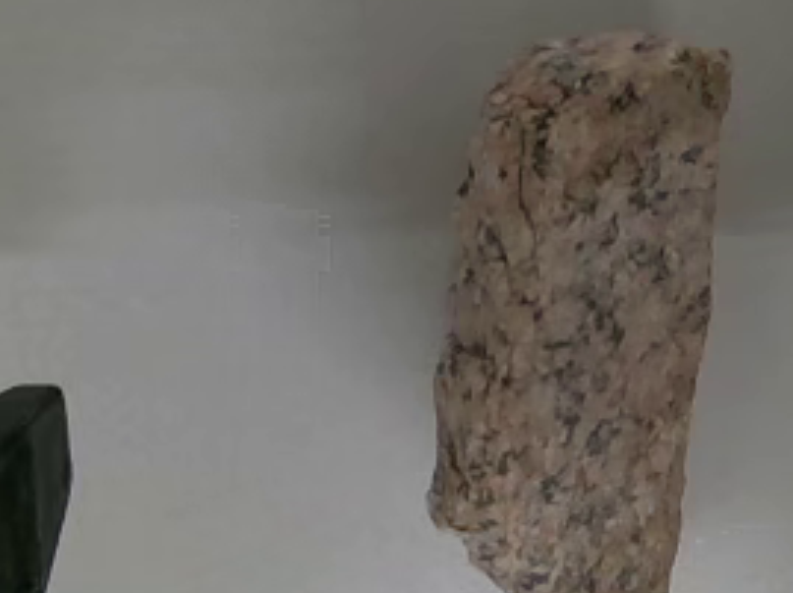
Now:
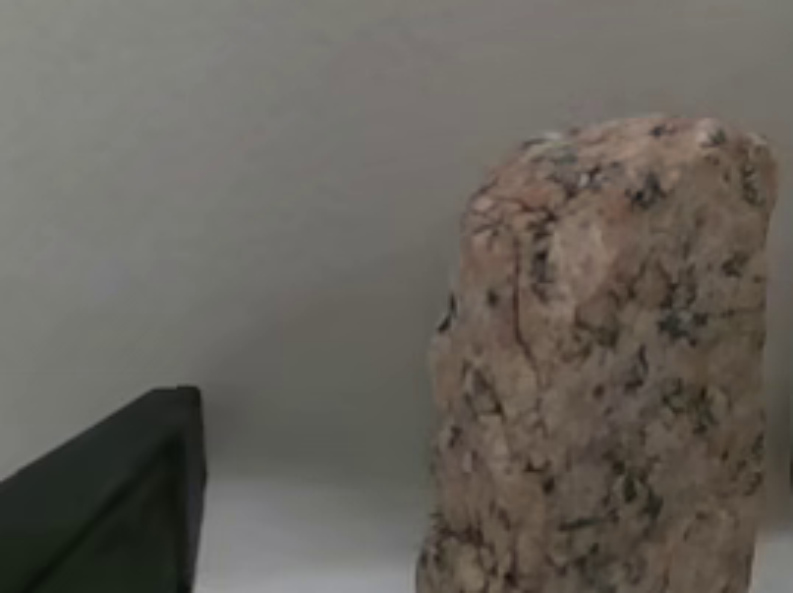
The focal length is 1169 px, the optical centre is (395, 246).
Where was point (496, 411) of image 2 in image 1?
[501, 258]
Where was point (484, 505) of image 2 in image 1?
[489, 328]
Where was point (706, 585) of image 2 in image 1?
[656, 398]
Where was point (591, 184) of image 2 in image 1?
[583, 88]
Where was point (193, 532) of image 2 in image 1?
on the gripper
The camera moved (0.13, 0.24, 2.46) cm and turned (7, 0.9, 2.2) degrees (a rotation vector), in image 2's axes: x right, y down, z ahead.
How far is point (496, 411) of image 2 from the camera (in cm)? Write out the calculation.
Match in image 1: (501, 258)
Lens distortion: small
With the camera's turn undone = (501, 258) rotated by (-7, -0.9, -2.2) degrees = (486, 398)
Shift in y = 398 − 411 = -13 px
Pixels from centre = 398 − 246 = 152 px
Depth = (focal length × move down − pixels from centre × move ahead) ÷ shift = (1169 × 0.24 − 152 × 2.46) ÷ (-13) = (280.56 − 373.92) ÷ (-13) = -93.36 ÷ (-13) = 7.2 cm
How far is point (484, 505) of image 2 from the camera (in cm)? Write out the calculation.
Match in image 1: (489, 328)
Lens distortion: small
With the camera's turn undone = (489, 328) rotated by (-7, -0.9, -2.2) degrees = (478, 470)
Shift in y = 470 − 505 = -35 px
Pixels from centre = 470 − 246 = 224 px
Depth = (focal length × move down − pixels from centre × move ahead) ÷ shift = (1169 × 0.24 − 224 × 2.46) ÷ (-35) = (280.56 − 551.04) ÷ (-35) = -270.48 ÷ (-35) = 7.7 cm
